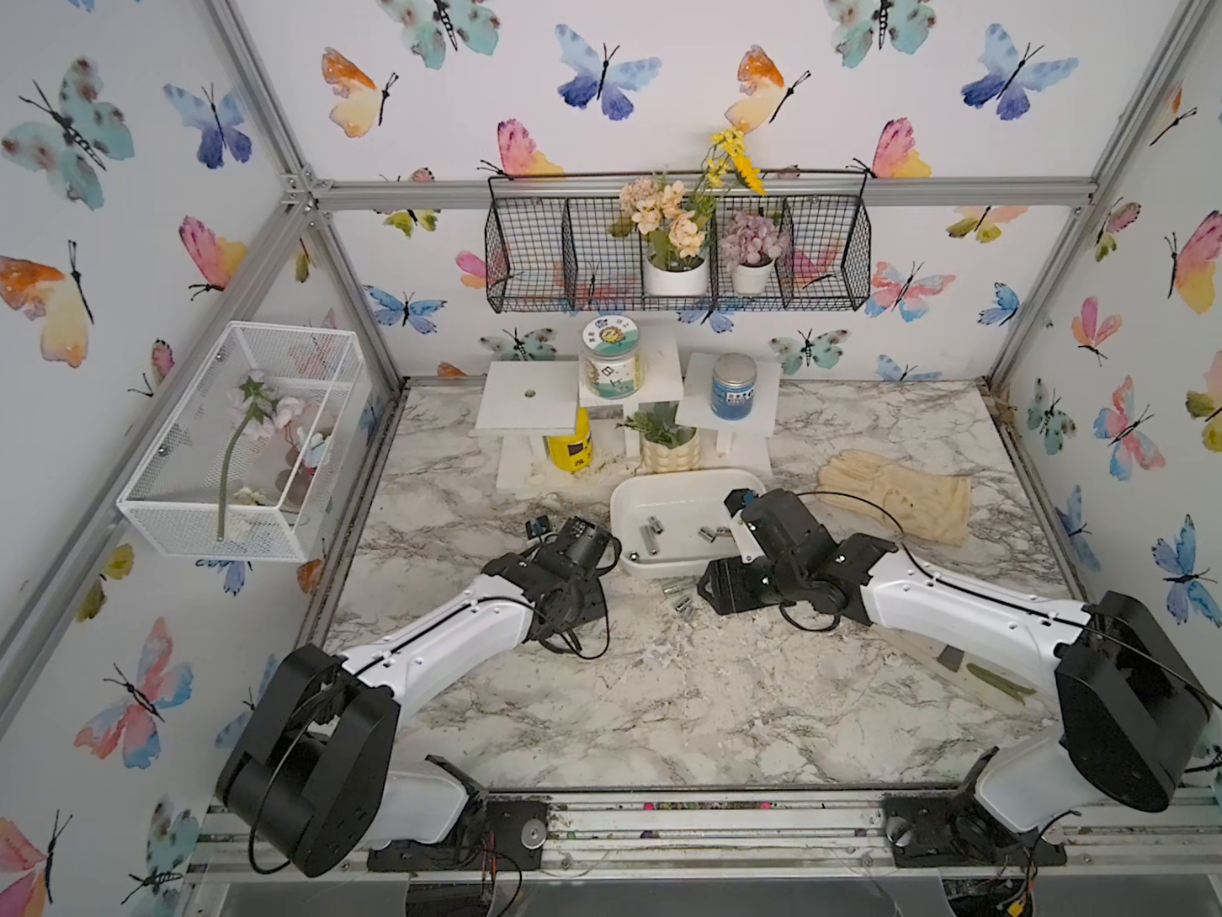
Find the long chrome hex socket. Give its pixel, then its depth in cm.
(651, 530), 100.9 cm
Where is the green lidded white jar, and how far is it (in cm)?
(611, 343), 84.1 cm
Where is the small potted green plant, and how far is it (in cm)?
(666, 447), 100.3 cm
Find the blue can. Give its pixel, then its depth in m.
(732, 380), 0.906 m
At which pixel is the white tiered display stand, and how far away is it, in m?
(524, 403), 0.991 m
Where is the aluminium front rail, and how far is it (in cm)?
(1125, 828), 76.9 cm
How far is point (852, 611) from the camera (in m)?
0.618
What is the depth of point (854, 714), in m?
0.849
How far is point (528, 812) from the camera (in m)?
0.767
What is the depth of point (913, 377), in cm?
125.4
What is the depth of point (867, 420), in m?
1.179
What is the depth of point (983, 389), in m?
1.251
